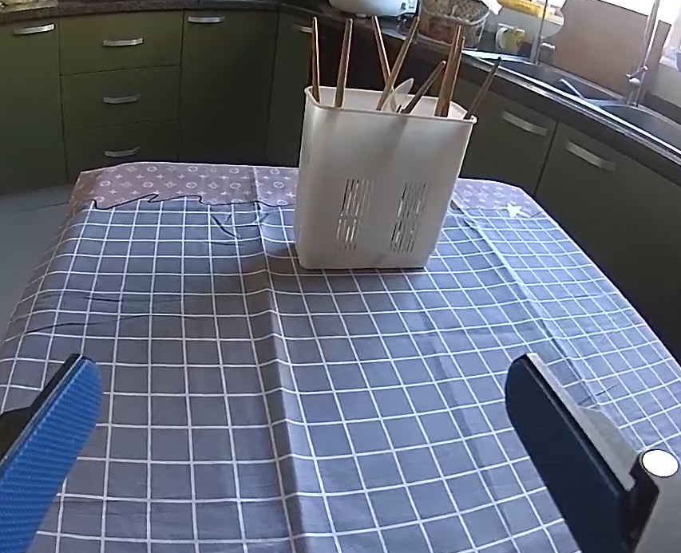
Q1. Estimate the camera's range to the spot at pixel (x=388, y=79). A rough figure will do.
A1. approx. 0.41 meters

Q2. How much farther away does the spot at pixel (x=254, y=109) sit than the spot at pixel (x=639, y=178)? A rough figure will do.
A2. approx. 1.15 meters

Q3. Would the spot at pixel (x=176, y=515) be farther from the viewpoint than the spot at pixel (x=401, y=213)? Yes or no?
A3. no

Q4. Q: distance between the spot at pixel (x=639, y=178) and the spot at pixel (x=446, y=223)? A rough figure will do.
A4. approx. 0.54 meters

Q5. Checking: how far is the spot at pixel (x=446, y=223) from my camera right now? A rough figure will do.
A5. approx. 0.57 meters

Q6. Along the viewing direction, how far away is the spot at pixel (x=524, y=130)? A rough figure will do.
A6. approx. 1.02 meters

